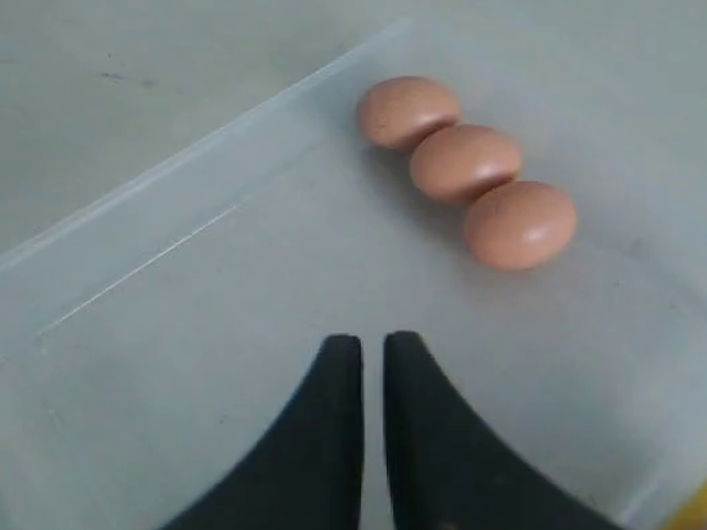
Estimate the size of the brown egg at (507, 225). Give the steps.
True size ≈ 5.4 cm
Edges: (464, 225), (576, 225)
Apparent size = 576 - 464 = 112 px
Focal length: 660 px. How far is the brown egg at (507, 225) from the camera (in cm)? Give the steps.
Depth = focal length · true size / apparent size = 660 · 5.4 / 112 = 31.8 cm
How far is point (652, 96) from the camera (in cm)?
42.3
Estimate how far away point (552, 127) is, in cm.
40.8
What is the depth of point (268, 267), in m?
0.352
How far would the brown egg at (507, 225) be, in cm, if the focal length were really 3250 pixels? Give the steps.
Depth = focal length · true size / apparent size = 3250 · 5.4 / 112 = 156.7 cm
